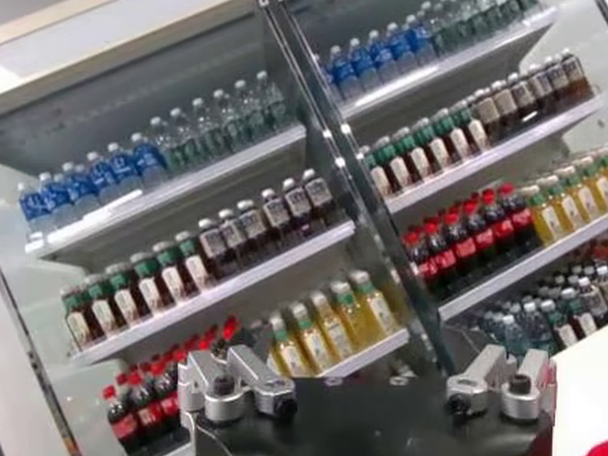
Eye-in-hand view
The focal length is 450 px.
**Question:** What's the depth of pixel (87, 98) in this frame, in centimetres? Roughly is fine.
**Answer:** about 137 cm

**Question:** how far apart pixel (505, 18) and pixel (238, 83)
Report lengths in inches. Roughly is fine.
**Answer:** about 37 in

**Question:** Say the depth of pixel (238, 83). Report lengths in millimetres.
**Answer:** about 1450 mm

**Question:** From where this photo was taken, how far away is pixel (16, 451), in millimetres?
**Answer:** about 1801 mm

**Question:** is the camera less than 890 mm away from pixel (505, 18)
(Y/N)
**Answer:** N

